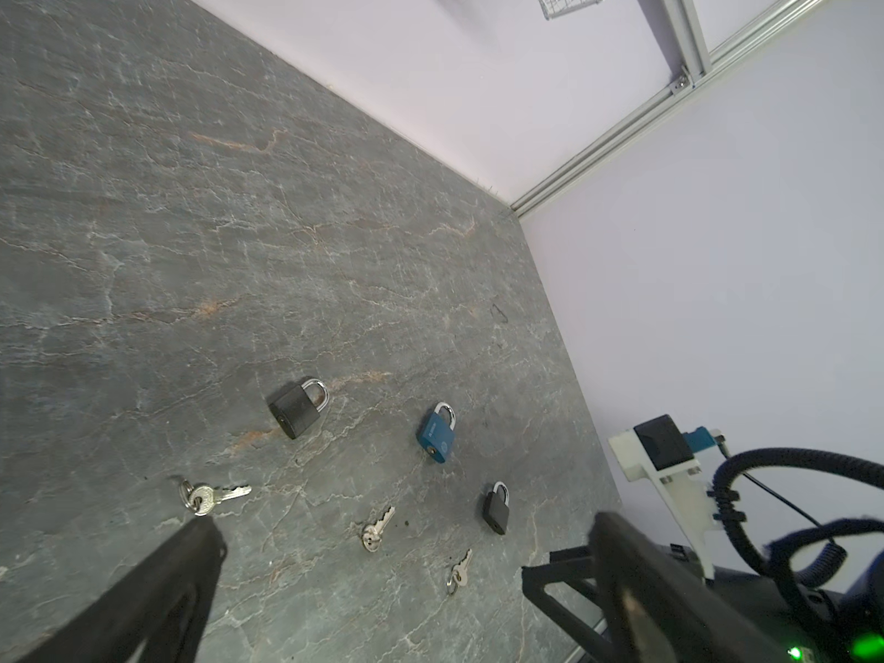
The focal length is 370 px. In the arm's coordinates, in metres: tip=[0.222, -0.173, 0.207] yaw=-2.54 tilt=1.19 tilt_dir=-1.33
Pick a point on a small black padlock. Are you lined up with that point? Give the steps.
Small black padlock: pixel (293, 408)
Going straight down, the gripper lands at: (169, 575)
Offset right in the picture ≈ 0.056 m
Offset up in the picture ≈ 0.106 m
Picture right, in the arm's axes = (cos(yaw), sin(yaw)) = (cos(-2.54), sin(-2.54)) = (-0.824, -0.566)
Picture up, in the arm's axes = (-sin(yaw), cos(yaw)) = (0.566, -0.824)
Move = offset right × picture right + offset up × picture up = 0.056 × (-0.824, -0.566) + 0.106 × (0.566, -0.824) = (0.014, -0.119) m
Target = tip + move = (0.222, -0.173) + (0.014, -0.119) = (0.236, -0.292) m
Distance to move = √(0.014² + (-0.119)²) = 0.120 m
Lined up (within 0.02 m)? 0.120 ≥ 0.02, so no
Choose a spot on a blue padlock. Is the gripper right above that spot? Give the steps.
Blue padlock: pixel (437, 433)
Going straight down, the gripper lands at: (169, 575)
Offset right in the picture ≈ 0.217 m
Offset up in the picture ≈ 0.120 m
Picture right, in the arm's axes = (cos(yaw), sin(yaw)) = (cos(-2.54), sin(-2.54)) = (-0.824, -0.566)
Picture up, in the arm's axes = (-sin(yaw), cos(yaw)) = (0.566, -0.824)
Move = offset right × picture right + offset up × picture up = 0.217 × (-0.824, -0.566) + 0.120 × (0.566, -0.824) = (-0.111, -0.222) m
Target = tip + move = (0.222, -0.173) + (-0.111, -0.222) = (0.111, -0.395) m
Distance to move = √((-0.111)² + (-0.222)²) = 0.248 m
Lined up (within 0.02 m)? 0.248 ≥ 0.02, so no
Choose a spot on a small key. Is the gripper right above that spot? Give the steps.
Small key: pixel (459, 574)
Going straight down, the gripper lands at: (169, 575)
Offset right in the picture ≈ 0.252 m
Offset up in the picture ≈ 0.004 m
Picture right, in the arm's axes = (cos(yaw), sin(yaw)) = (cos(-2.54), sin(-2.54)) = (-0.824, -0.566)
Picture up, in the arm's axes = (-sin(yaw), cos(yaw)) = (0.566, -0.824)
Move = offset right × picture right + offset up × picture up = 0.252 × (-0.824, -0.566) + 0.004 × (0.566, -0.824) = (-0.205, -0.146) m
Target = tip + move = (0.222, -0.173) + (-0.205, -0.146) = (0.017, -0.319) m
Distance to move = √((-0.205)² + (-0.146)²) = 0.252 m
Lined up (within 0.02 m)? 0.252 ≥ 0.02, so no
